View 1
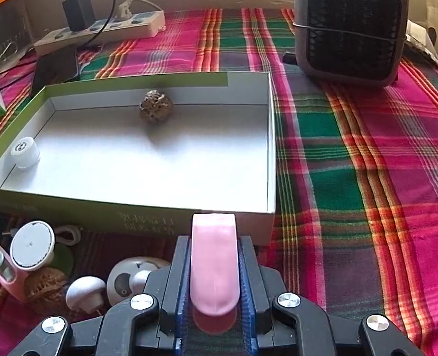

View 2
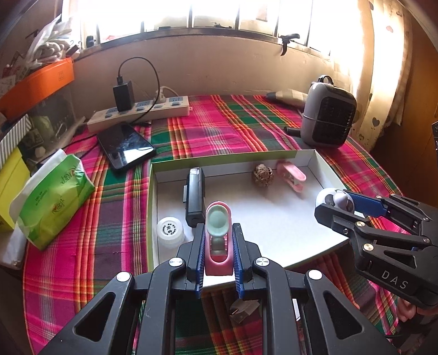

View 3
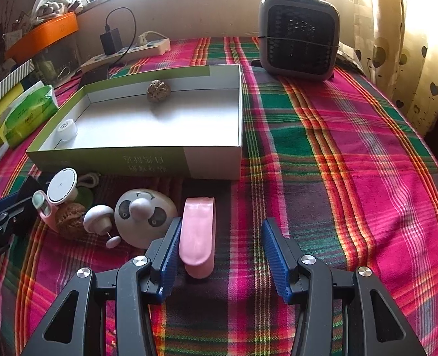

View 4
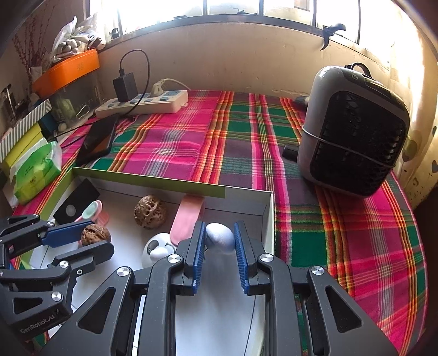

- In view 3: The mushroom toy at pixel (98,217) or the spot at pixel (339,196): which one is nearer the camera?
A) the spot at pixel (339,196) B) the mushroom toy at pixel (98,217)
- B)
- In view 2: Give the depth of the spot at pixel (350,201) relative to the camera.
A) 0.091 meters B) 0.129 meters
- B)
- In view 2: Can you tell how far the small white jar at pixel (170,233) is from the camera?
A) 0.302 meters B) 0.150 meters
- B)
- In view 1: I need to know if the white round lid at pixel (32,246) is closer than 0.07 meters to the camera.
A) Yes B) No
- B)
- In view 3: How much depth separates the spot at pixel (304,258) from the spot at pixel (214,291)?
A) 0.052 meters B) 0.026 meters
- B)
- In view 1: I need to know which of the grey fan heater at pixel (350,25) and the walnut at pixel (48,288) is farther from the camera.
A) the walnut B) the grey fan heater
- B)
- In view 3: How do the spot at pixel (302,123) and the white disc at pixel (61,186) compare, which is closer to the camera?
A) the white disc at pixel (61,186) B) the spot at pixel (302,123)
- A)
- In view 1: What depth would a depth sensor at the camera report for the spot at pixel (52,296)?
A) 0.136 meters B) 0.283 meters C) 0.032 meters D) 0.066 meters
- A)
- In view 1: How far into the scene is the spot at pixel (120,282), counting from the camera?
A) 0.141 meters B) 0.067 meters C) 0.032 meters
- A)
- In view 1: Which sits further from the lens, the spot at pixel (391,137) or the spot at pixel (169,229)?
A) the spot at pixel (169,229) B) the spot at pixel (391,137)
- B)
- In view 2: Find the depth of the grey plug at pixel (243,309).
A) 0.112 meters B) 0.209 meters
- A)
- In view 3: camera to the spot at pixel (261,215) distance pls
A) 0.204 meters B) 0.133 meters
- B)
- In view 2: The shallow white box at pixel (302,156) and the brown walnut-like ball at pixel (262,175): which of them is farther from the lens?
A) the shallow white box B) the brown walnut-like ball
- A)
